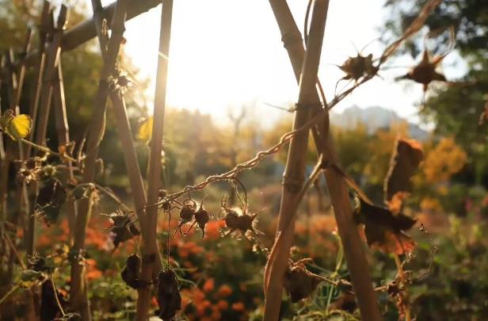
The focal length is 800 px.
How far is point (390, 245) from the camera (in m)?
1.753
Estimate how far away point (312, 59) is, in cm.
175.8
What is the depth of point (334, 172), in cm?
176.4
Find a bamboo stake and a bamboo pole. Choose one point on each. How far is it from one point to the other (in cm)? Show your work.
Bamboo stake: at (63, 137), depth ≈ 275.0 cm
Bamboo pole: at (47, 105), depth ≈ 286.5 cm
Gap in the image plane ≈ 14.8 cm
Depth gap = 286.5 − 275.0 = 11.5 cm
Total distance = √(gap in the image plane² + depth gap²) = √(14.8² + 11.5²) = 18.7 cm
